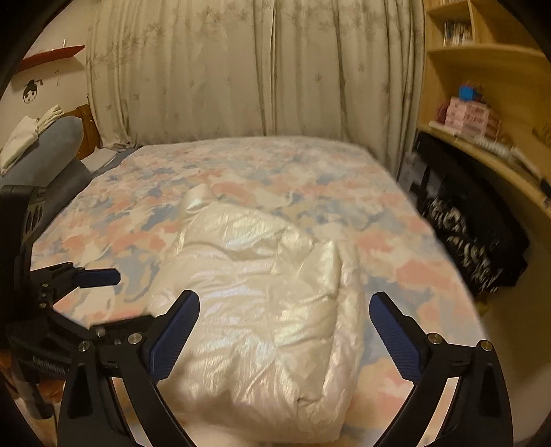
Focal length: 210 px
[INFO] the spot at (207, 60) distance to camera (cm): 102.6
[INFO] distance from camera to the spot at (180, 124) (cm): 132.0
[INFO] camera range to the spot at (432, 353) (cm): 5.6
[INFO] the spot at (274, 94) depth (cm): 120.6
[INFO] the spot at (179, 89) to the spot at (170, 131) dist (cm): 34.2
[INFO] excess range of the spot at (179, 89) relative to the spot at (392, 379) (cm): 91.1
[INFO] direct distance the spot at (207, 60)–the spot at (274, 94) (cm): 56.0
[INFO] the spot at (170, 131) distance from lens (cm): 134.5
